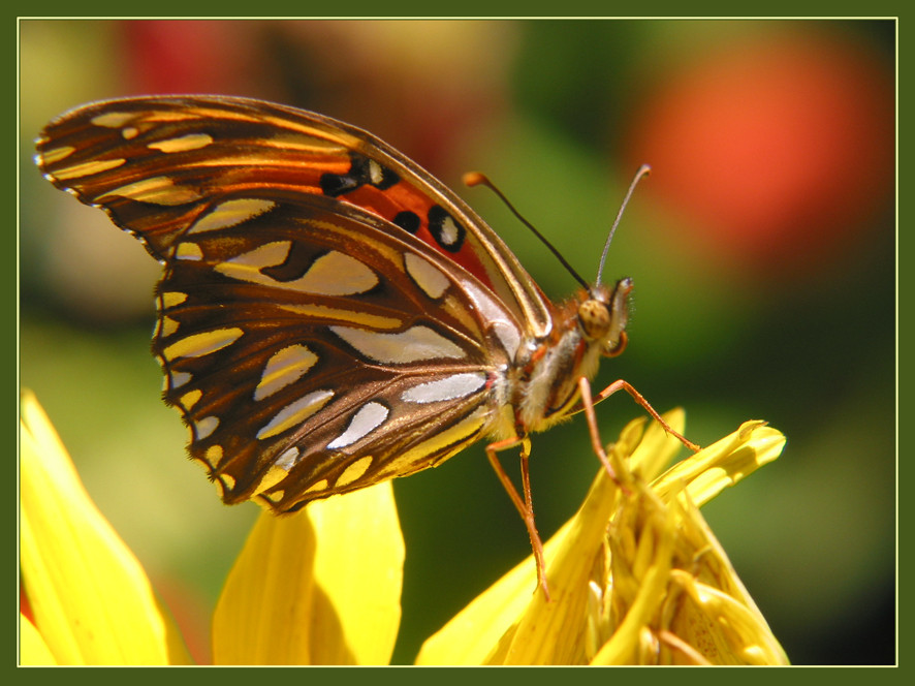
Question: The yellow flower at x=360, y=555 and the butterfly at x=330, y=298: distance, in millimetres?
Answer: 20

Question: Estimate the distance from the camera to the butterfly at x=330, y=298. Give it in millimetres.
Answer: 118

